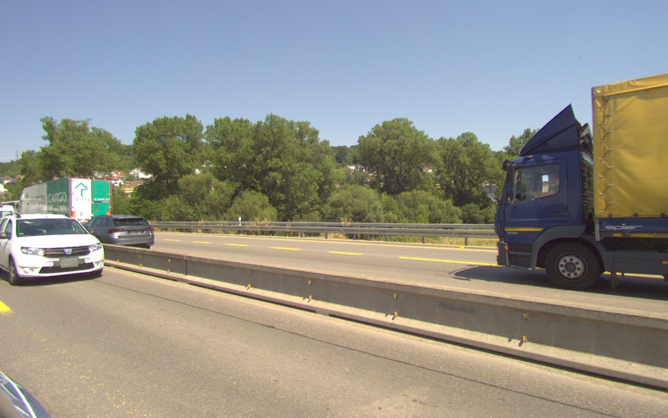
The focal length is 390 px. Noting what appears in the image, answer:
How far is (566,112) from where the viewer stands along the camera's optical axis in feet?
23.7

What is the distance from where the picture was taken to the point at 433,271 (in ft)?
30.2

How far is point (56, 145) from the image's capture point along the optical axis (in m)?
79.7

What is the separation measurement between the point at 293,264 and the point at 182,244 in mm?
10452

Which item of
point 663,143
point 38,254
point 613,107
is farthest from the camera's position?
point 38,254

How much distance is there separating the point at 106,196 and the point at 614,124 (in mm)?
29431

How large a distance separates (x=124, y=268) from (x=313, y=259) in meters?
5.09

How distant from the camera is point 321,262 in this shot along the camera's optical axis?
1118 centimetres

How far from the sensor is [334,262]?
11.1 m

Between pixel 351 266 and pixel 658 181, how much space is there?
6549 mm

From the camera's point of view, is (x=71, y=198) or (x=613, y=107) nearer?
(x=613, y=107)

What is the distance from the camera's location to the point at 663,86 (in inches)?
246

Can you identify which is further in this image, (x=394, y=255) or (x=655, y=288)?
(x=394, y=255)

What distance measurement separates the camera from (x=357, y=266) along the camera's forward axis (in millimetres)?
10201

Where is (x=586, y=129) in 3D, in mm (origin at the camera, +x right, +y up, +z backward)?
(4564, 1395, -7030)

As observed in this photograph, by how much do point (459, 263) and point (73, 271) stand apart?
1005cm

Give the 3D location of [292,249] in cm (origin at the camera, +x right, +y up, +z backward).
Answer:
(-162, -155, -1510)

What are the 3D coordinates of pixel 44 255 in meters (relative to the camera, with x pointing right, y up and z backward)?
(-7.06, -1.10, -9.50)

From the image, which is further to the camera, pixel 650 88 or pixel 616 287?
pixel 616 287

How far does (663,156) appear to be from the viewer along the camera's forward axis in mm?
6191

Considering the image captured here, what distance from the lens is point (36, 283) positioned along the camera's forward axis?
8216mm

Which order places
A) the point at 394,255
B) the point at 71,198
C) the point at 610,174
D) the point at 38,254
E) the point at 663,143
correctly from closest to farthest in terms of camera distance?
the point at 663,143 < the point at 610,174 < the point at 38,254 < the point at 394,255 < the point at 71,198

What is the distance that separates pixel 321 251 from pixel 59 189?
914 inches
